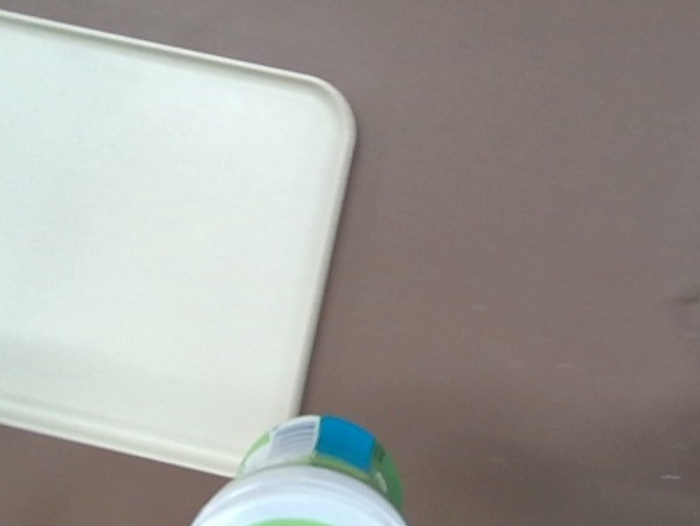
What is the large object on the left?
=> It is a cream-coloured tray with rounded corners and a raised rim.
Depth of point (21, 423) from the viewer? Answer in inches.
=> 18.3 inches.
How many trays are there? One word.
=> One
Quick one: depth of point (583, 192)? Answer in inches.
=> 17.2 inches.
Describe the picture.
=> A cream tray lies on a plain brown surface, with a white, green and blue container at the bottom edge of the view.
